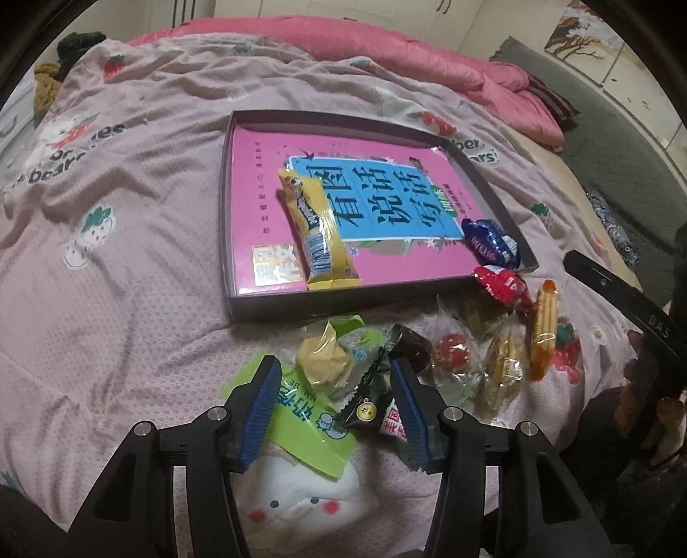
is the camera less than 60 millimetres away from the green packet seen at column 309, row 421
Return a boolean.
false
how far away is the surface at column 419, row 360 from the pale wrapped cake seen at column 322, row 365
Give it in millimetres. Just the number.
63
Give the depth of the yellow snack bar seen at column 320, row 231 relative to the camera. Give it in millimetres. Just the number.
169
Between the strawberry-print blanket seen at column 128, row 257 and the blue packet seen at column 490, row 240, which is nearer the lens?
strawberry-print blanket
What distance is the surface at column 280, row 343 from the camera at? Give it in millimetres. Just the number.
156
